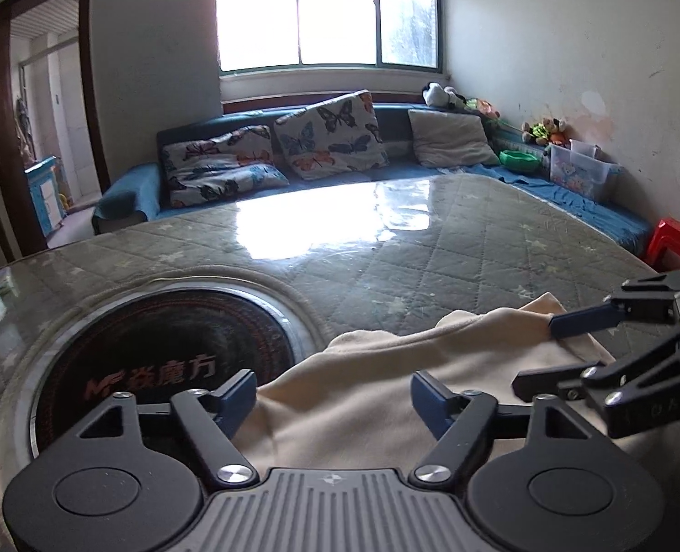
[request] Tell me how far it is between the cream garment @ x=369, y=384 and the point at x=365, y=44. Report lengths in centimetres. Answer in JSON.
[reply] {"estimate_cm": 306}
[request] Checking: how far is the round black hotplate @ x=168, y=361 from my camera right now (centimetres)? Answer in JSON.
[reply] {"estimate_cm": 23}
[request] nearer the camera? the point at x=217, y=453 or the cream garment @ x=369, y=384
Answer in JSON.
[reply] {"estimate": "point at x=217, y=453"}
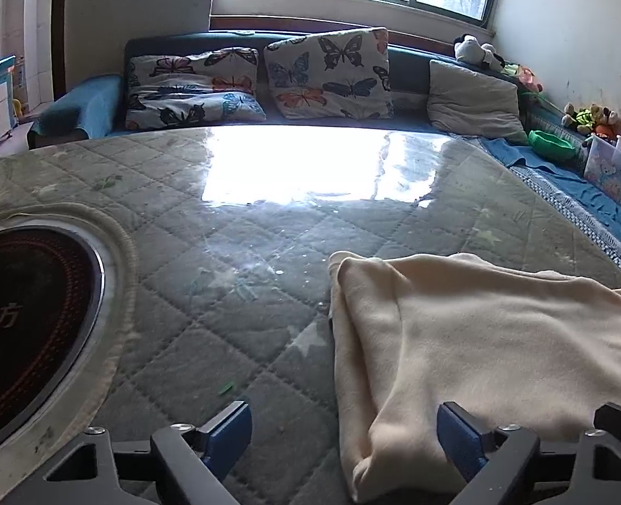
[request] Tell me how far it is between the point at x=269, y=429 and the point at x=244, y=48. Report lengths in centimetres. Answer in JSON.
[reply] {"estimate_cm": 185}
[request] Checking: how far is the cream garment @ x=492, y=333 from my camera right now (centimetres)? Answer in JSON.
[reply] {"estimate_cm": 20}
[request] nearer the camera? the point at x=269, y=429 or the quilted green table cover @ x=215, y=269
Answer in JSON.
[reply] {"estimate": "point at x=269, y=429"}
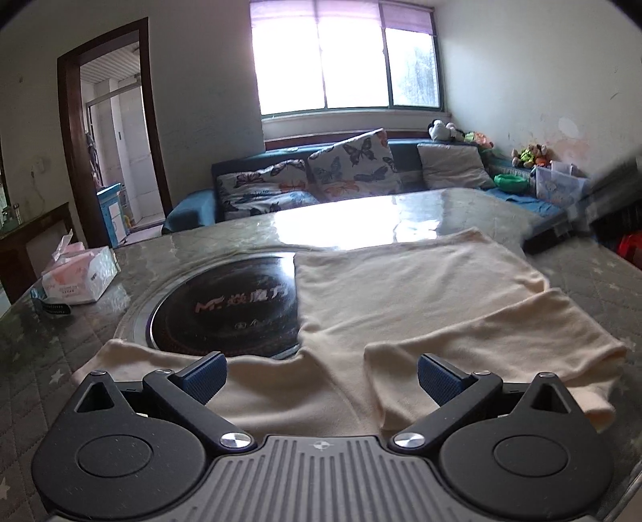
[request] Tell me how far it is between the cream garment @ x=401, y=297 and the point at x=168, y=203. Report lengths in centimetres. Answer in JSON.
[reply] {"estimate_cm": 216}
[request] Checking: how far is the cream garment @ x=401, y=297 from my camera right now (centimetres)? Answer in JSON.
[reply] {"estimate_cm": 29}
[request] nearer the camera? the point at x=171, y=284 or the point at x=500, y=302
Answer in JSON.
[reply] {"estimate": "point at x=500, y=302"}
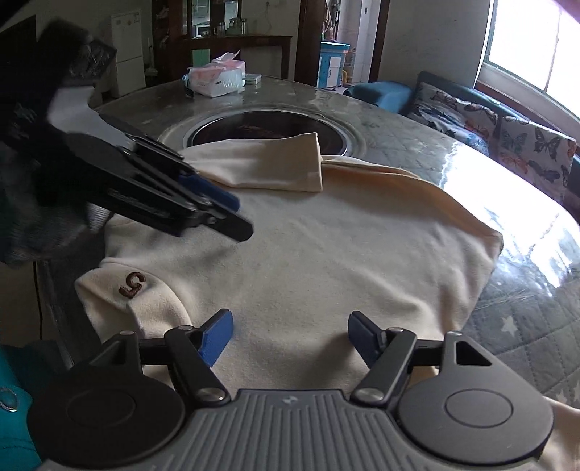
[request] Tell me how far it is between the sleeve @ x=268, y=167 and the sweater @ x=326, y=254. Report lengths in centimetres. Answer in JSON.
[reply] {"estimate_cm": 12}
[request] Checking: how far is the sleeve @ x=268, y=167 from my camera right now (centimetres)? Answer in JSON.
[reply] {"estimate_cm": 27}
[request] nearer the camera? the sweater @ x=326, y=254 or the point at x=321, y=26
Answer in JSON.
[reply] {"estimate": "sweater @ x=326, y=254"}
